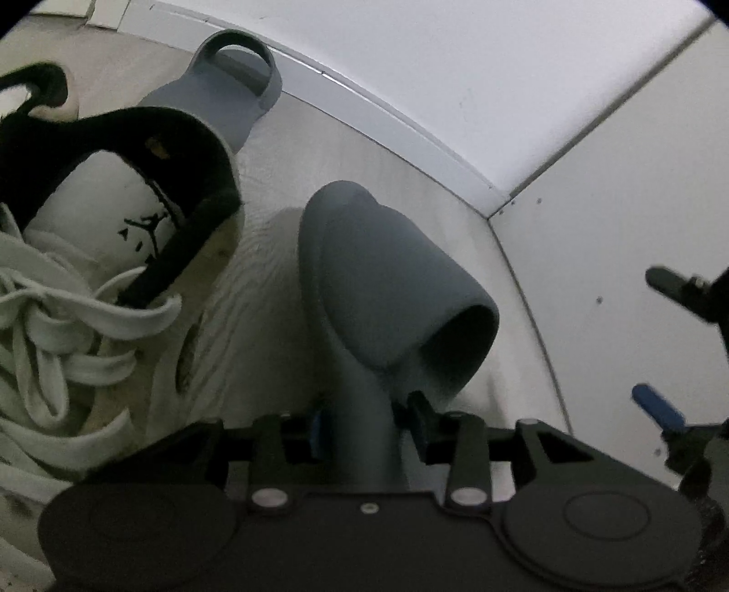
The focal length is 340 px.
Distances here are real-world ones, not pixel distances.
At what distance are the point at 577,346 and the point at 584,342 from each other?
0.034 feet

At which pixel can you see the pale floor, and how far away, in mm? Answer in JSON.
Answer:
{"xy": [346, 150], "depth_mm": 298}

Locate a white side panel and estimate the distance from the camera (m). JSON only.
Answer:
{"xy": [615, 255], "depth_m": 0.341}

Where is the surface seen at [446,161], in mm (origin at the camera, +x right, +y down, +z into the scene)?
(121, -234, 461)

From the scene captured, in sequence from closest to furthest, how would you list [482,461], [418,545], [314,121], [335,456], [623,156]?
[418,545] < [482,461] < [335,456] < [314,121] < [623,156]

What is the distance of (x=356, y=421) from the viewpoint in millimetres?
116

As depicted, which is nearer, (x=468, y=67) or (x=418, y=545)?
(x=418, y=545)

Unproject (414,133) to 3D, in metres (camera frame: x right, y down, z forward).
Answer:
(0.069, -0.260, 0.425)

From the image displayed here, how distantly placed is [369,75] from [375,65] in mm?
18

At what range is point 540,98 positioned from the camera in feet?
1.38

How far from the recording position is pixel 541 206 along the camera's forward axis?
0.46 metres

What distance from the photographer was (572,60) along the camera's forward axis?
34.9cm

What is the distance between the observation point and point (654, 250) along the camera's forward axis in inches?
11.55

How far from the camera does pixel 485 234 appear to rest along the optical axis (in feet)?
1.41

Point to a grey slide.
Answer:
(378, 292)

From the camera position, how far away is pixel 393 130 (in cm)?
39.4

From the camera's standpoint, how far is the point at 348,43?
1.129 feet

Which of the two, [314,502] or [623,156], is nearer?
[314,502]

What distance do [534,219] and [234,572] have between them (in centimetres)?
54.5

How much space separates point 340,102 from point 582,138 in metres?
0.39

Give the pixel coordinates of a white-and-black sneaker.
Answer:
(114, 237)
